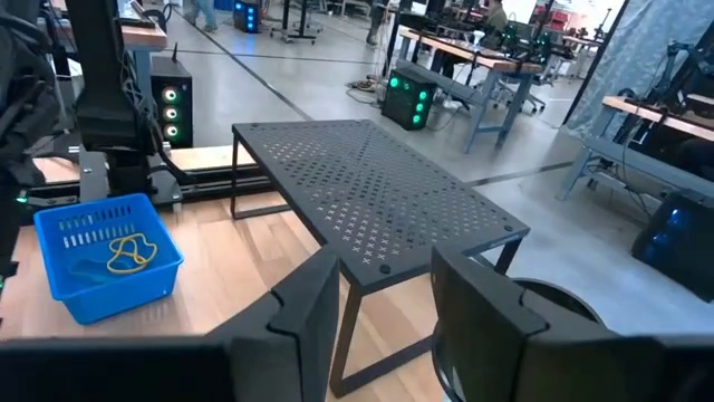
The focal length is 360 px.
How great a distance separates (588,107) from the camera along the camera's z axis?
434.9cm

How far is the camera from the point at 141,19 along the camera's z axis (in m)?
1.55

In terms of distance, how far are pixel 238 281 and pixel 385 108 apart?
3.39 meters

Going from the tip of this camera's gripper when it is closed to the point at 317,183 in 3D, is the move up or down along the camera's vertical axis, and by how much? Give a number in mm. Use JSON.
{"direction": "up", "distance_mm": 34}

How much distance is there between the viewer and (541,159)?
3.54 metres

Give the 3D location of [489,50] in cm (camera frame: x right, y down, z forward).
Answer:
(113.1, -124.6, 305.4)

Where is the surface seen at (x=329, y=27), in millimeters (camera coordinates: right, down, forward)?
(-442, -2936, 6219)

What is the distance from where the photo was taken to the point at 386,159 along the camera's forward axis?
48.5 cm

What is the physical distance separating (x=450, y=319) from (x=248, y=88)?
147.39 inches

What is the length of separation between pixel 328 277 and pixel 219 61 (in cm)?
457.3

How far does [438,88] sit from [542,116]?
214.3 centimetres

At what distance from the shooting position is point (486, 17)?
10.517 feet

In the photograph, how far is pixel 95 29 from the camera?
39.4cm

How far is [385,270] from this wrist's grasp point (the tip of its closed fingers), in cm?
19.1

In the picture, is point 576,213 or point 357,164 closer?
point 357,164

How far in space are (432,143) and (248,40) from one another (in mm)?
3350

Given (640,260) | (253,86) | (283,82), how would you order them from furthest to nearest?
(283,82) → (253,86) → (640,260)

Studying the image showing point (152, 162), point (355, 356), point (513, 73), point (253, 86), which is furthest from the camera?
point (253, 86)

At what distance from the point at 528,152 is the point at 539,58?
880 millimetres

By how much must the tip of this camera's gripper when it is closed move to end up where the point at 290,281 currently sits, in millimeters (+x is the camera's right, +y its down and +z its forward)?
(-24, -1, -31)

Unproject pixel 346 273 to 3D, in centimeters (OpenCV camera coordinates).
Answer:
(-0.7, 6.0, 29.1)

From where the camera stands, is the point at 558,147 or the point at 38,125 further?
the point at 558,147

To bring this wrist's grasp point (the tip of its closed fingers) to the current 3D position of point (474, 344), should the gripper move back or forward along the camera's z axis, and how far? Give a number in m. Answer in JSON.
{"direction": "back", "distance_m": 0.031}

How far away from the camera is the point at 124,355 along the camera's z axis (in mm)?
34

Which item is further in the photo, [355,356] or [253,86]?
[253,86]

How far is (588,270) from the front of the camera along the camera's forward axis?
2.08m

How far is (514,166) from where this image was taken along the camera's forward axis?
322.9 centimetres
